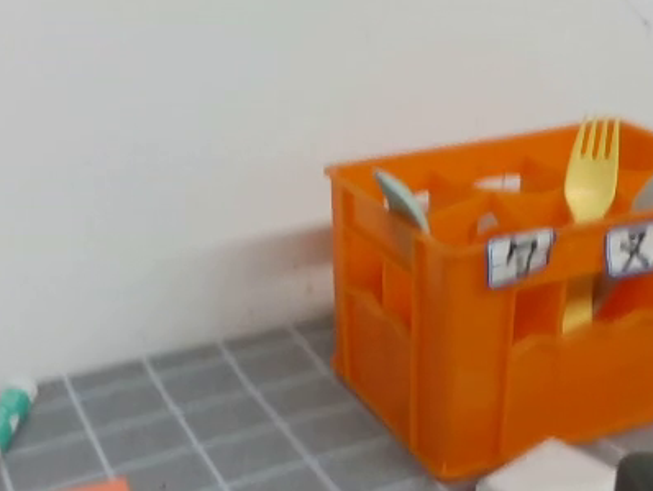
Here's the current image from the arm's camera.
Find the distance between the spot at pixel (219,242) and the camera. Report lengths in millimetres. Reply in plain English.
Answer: The z-distance from the camera to the spot at pixel (219,242) is 621 mm.
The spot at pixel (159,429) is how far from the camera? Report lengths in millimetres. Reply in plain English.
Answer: The spot at pixel (159,429) appears at a camera distance of 550 mm.
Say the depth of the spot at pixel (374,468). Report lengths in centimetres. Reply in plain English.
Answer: Measured from the camera, the spot at pixel (374,468) is 51.5 cm away.
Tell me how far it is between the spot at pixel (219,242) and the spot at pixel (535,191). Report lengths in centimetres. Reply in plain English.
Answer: The vector from the spot at pixel (219,242) to the spot at pixel (535,191) has a length of 19.6 cm.
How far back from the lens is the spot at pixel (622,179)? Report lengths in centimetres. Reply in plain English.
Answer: The z-distance from the camera to the spot at pixel (622,179) is 55.7 cm.
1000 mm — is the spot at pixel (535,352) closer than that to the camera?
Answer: yep
